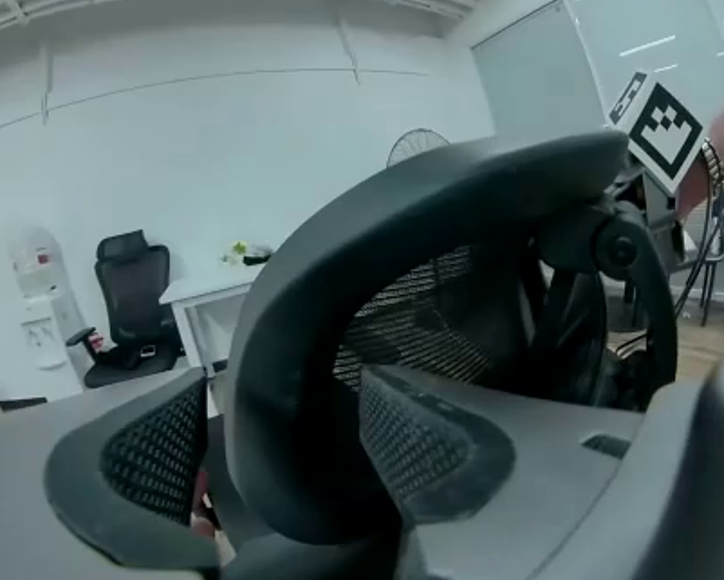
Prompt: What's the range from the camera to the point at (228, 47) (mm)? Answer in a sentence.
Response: In camera coordinates, the point at (228, 47) has a depth of 1517 mm.

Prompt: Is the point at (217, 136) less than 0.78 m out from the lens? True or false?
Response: false

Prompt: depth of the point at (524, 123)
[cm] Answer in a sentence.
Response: The point at (524, 123) is at a depth of 254.9 cm.

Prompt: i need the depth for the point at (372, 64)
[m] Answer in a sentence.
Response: Measured from the camera, the point at (372, 64) is 2.248 m away.

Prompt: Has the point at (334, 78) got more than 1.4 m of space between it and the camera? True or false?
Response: true

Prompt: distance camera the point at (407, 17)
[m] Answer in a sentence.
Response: In this image, the depth of the point at (407, 17) is roughly 2.427 m.

